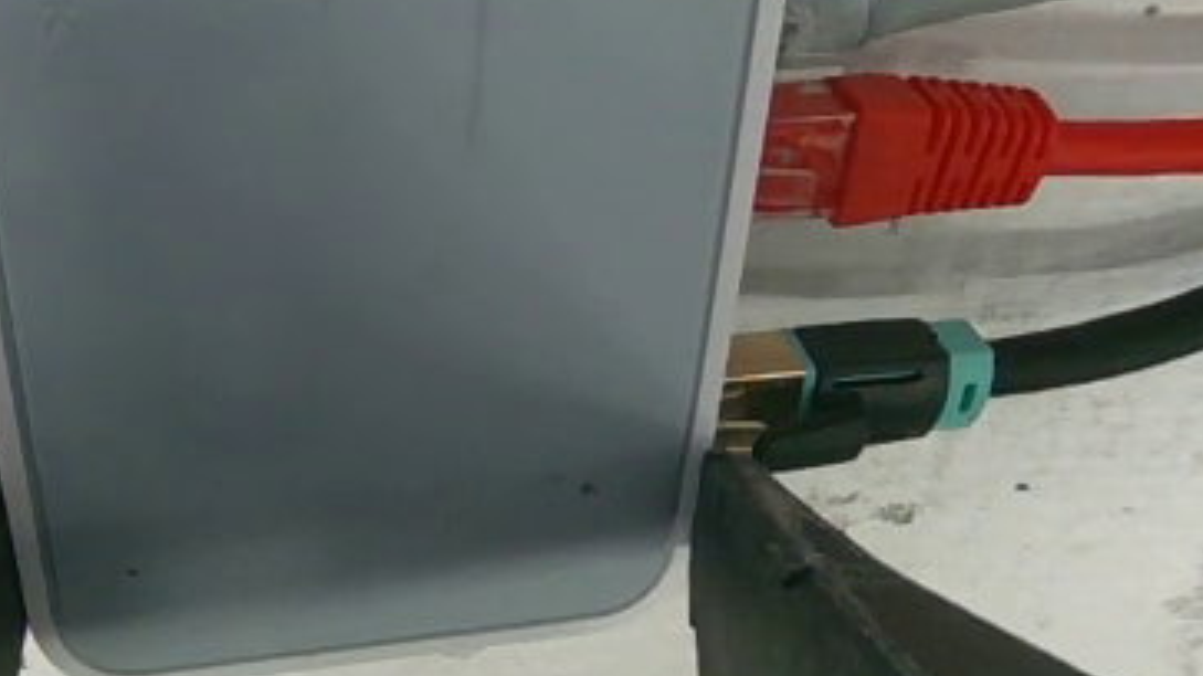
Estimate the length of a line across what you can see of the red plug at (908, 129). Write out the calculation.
Real span ~ 1.3 cm
Endpoints: (908, 77), (908, 213)
Apparent span = 213 - 77 = 136 px
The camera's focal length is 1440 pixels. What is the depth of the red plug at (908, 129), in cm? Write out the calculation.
Distance from the camera = focal length * real span / apparent span = 1440 * 1.3 / 136 = 13.8 cm
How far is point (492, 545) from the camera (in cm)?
14.4
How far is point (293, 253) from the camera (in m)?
0.122
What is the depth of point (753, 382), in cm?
15.2
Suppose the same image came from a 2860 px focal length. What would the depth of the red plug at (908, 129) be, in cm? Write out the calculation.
Distance from the camera = focal length * real span / apparent span = 2860 * 1.3 / 136 = 27.3 cm
